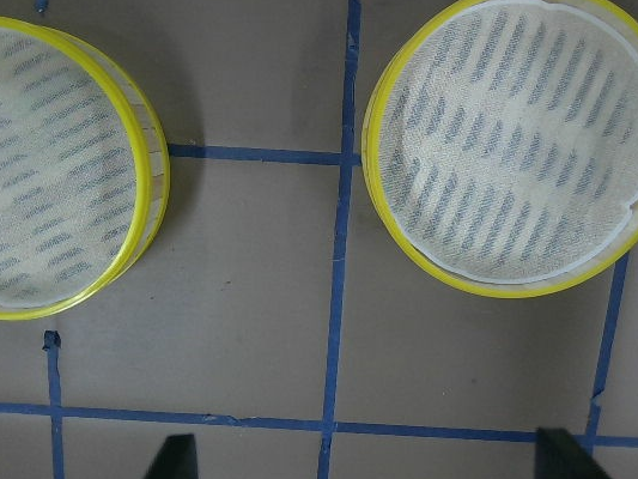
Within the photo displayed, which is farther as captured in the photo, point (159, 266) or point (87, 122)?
point (159, 266)

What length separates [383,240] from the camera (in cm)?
46.7

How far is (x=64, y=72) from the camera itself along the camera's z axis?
1.360ft

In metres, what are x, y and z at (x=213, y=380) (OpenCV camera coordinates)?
(-0.093, 0.124, 0.492)

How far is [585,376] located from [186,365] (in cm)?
35.1

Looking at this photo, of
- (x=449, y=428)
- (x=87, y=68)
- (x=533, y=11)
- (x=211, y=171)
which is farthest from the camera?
(x=449, y=428)

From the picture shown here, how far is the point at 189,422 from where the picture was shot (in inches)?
19.70

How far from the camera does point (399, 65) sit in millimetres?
378

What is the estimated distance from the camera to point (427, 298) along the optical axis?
47.6 cm

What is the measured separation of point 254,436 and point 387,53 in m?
0.349

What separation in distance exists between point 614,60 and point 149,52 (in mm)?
352

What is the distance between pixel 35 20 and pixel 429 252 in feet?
1.165

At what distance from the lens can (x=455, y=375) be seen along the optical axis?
488 millimetres

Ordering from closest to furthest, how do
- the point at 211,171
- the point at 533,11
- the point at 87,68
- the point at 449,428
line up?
the point at 87,68 < the point at 533,11 < the point at 211,171 < the point at 449,428

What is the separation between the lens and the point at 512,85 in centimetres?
41.9

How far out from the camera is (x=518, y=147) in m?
0.428

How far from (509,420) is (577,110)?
27.2 centimetres

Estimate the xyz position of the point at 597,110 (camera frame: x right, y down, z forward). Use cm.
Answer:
(21.1, -9.7, 42.1)

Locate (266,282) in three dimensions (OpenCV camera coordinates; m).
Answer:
(-0.045, 0.036, 0.474)

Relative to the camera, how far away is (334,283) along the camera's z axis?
1.555 feet

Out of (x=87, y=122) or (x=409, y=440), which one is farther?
(x=409, y=440)

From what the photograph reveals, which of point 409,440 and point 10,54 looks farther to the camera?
point 409,440

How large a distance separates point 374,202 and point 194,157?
151 millimetres
